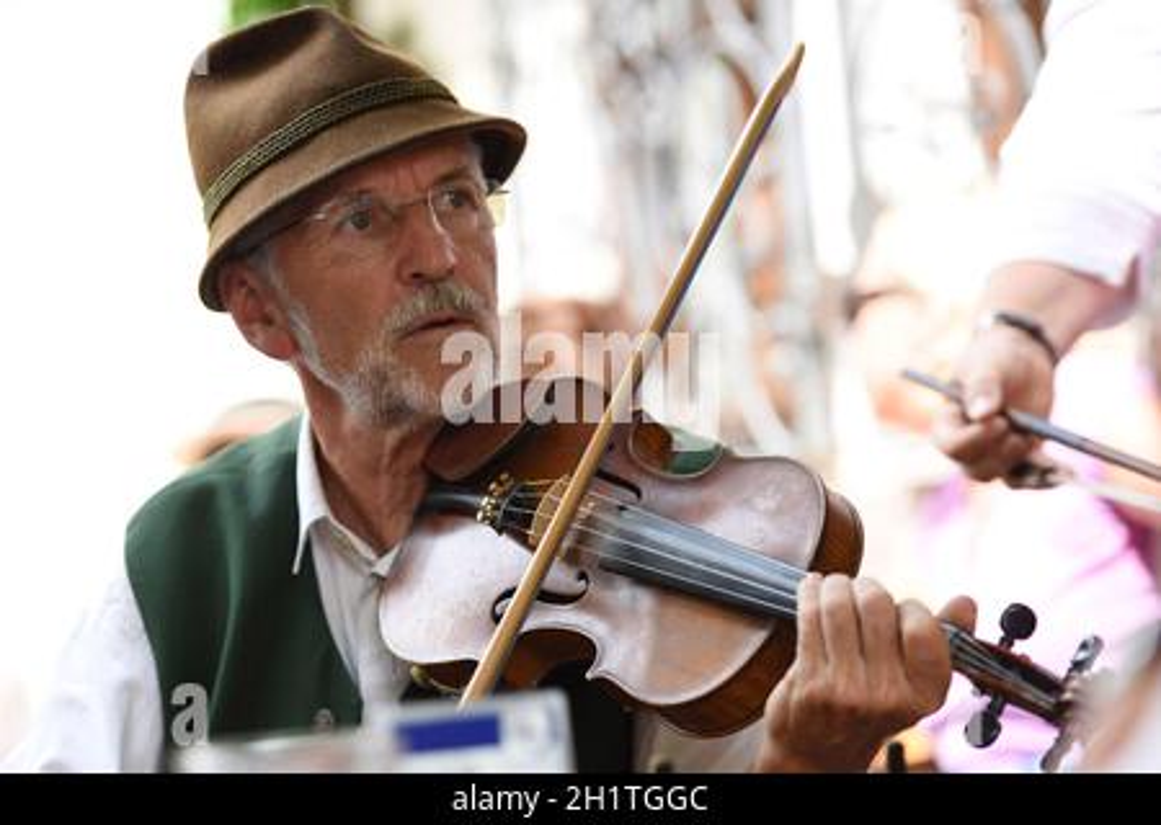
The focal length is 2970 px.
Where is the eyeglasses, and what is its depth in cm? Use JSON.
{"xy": [388, 217], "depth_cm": 208.7}
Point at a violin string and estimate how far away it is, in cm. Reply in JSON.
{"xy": [790, 599], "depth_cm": 181.1}
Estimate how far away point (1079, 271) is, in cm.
205.8
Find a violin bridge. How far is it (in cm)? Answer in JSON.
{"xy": [550, 511], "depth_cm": 199.9}
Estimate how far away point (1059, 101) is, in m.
2.069
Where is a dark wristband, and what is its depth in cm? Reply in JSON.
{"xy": [1022, 328], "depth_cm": 203.5}
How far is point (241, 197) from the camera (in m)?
2.090
